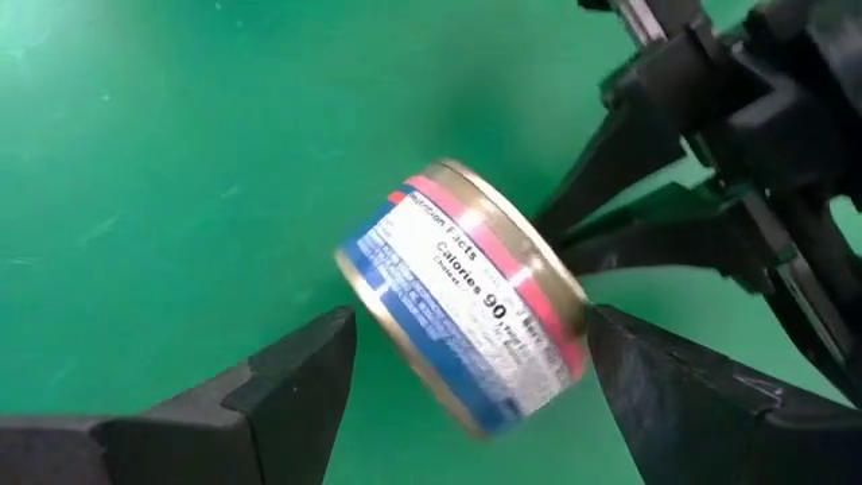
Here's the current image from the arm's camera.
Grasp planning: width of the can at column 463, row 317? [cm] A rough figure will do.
about 4 centimetres
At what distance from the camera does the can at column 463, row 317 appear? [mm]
about 103 millimetres
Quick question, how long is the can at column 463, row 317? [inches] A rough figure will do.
about 3 inches
